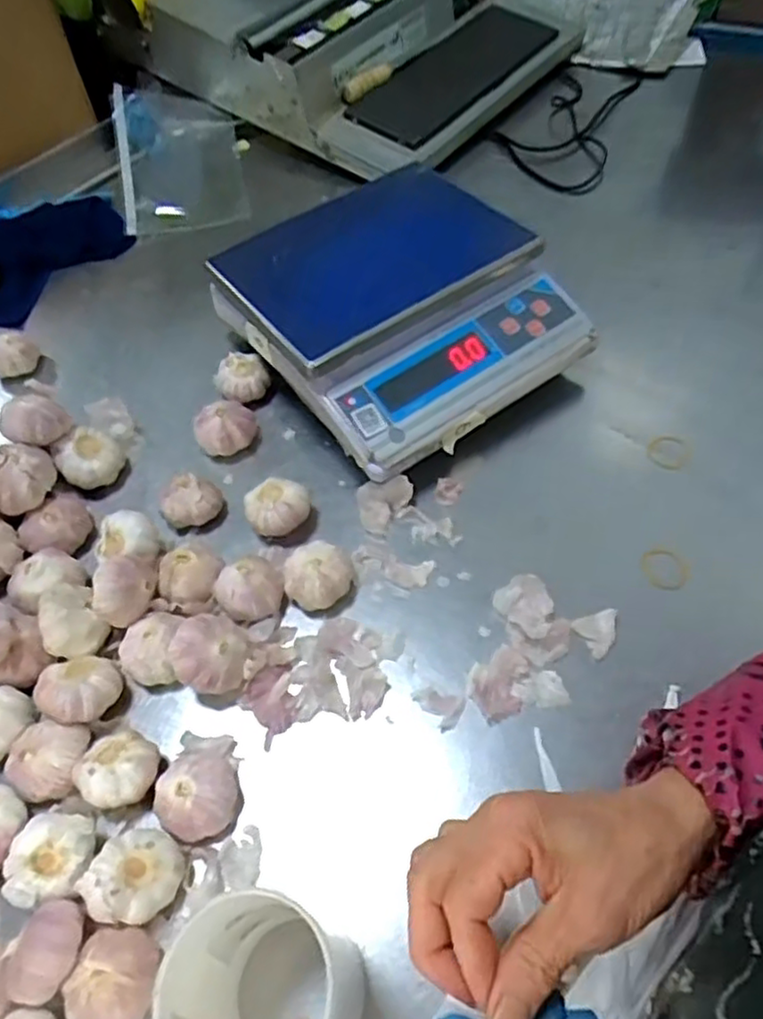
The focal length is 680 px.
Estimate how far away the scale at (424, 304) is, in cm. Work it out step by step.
Endpoints: (297, 397), (531, 231)
Real size ≈ 30.1 cm
Size in pixels = sqrt((531 - 297)^2 + (397 - 231)^2) = 287 px
Distance from the camera = focal length * real size / size in pixels = 680 * 30.1 / 287 = 71.3 cm
